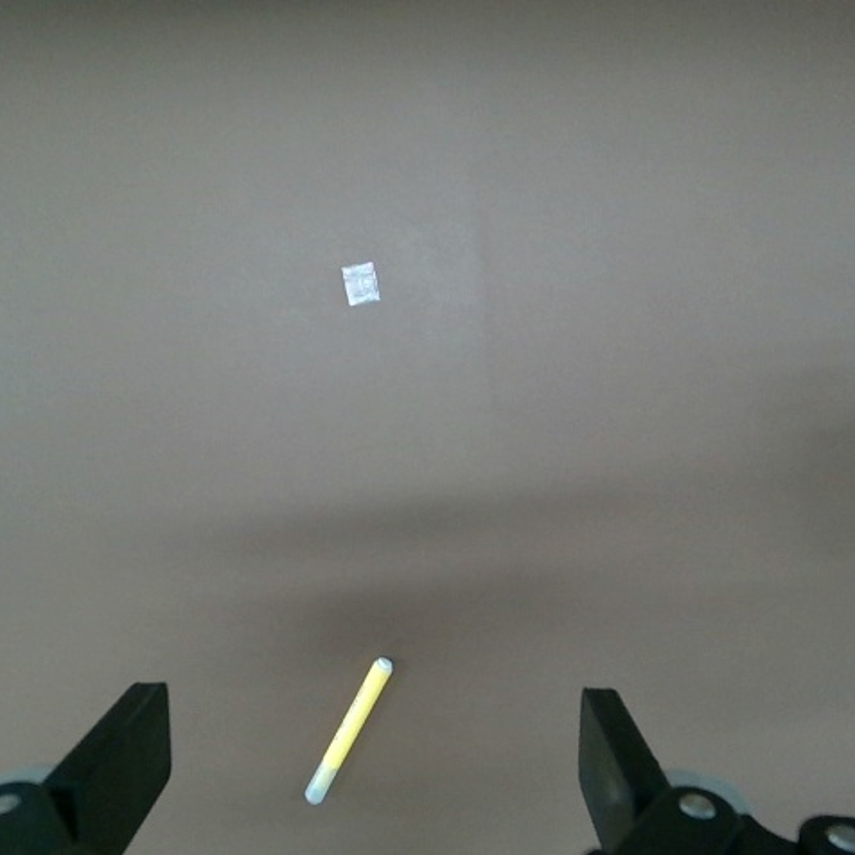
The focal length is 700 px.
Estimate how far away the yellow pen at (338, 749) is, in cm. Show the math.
Actual span: about 13.7 cm
Endpoints: (311, 803), (386, 660)
Span in pixels = sqrt((386 - 311)^2 + (803 - 660)^2) = 161 px
Depth = focal length * actual span / span in pixels = 700 * 13.7 / 161 = 59.6 cm
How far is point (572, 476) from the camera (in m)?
0.545
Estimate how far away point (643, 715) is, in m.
0.566
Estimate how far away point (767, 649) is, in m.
0.561
